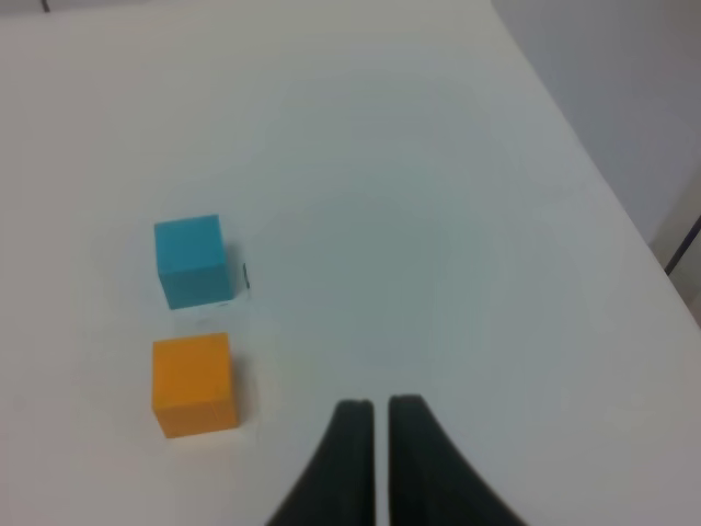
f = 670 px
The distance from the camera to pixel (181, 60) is 60.2 centimetres.
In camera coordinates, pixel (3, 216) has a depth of 47.5 centimetres.
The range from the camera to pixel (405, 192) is 50.3 centimetres.
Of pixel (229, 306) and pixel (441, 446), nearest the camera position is pixel (441, 446).
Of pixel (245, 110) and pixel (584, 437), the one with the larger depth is pixel (245, 110).
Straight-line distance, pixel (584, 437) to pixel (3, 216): 41.0 centimetres.
